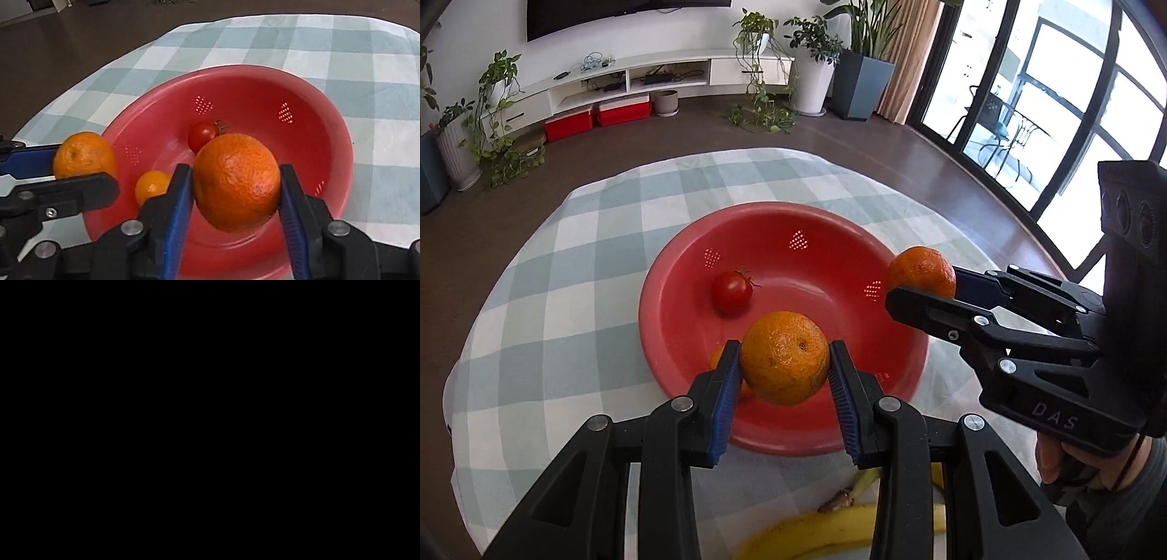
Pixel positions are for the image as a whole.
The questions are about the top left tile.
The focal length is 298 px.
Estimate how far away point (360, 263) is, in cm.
5.8
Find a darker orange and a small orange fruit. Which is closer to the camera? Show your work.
Darker orange: pixel (237, 183), depth: about 9.6 cm
Small orange fruit: pixel (151, 186), depth: about 21.4 cm
Compare the depths: 9.6 < 21.4
Closer to the camera: darker orange
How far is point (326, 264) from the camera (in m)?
0.065
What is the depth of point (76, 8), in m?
2.470
